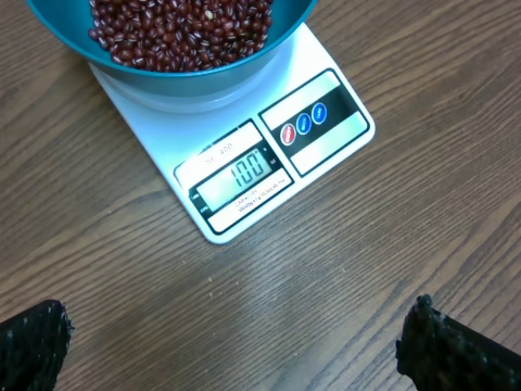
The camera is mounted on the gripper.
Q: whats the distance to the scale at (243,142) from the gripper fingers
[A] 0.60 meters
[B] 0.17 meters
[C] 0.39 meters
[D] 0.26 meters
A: B
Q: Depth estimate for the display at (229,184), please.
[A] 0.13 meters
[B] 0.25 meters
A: B
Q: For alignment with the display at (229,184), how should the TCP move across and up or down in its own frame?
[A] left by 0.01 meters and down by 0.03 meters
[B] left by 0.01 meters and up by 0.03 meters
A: A
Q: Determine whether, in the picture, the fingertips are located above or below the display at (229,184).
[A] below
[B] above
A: A
